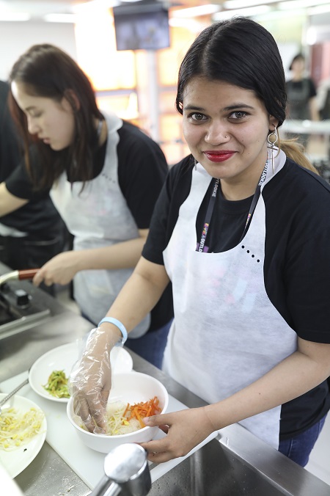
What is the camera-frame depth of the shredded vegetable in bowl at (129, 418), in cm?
97.2
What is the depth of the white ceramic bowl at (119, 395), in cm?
100.6
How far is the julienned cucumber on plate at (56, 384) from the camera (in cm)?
110.4
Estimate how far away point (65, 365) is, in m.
1.19
